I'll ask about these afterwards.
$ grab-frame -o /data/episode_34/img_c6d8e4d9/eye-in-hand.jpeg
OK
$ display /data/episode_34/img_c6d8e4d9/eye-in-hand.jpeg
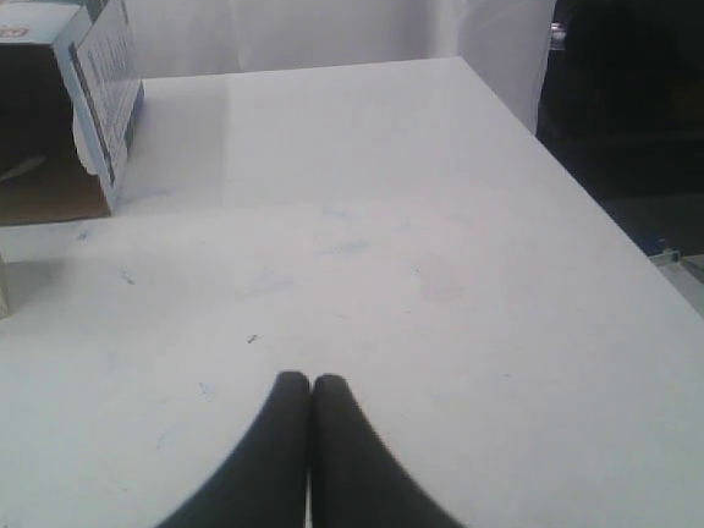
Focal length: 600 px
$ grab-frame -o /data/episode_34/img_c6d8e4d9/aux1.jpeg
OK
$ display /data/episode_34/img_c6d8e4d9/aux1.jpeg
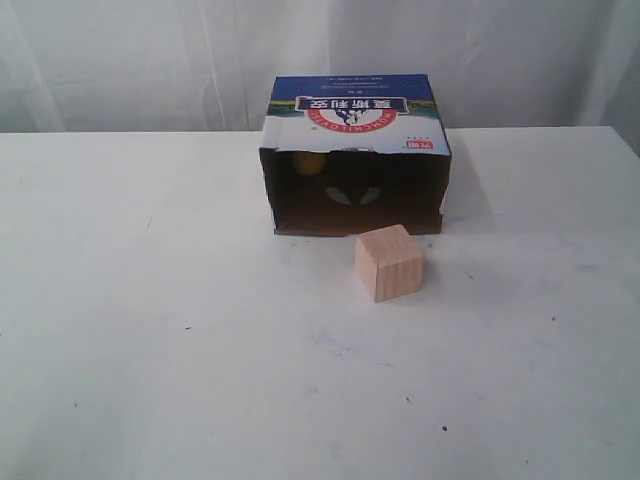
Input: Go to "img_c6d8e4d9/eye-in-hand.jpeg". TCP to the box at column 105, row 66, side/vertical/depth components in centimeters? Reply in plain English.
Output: I can touch the box at column 105, row 66 with my fingertips by moving 15.8 centimetres to the left, 4.8 centimetres up and 40.4 centimetres forward.
